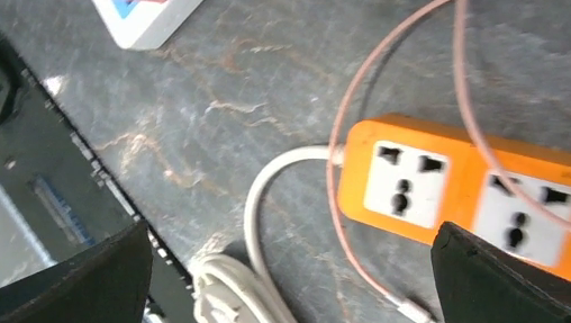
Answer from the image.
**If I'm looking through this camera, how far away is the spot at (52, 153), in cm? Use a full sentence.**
In this image, the depth of the spot at (52, 153) is roughly 40 centimeters.

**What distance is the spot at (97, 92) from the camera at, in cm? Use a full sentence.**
Seen from the camera, the spot at (97, 92) lies at a depth of 36 centimeters.

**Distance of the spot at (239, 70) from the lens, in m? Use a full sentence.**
From the lens, the spot at (239, 70) is about 0.29 meters away.

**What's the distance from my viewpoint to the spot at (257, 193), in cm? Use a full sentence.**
From where the picture was taken, the spot at (257, 193) is about 29 centimeters away.

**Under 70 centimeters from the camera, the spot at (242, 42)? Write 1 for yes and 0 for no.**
1

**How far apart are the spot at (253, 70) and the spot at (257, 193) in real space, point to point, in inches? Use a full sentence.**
distance from the spot at (253, 70) to the spot at (257, 193) is roughly 3 inches

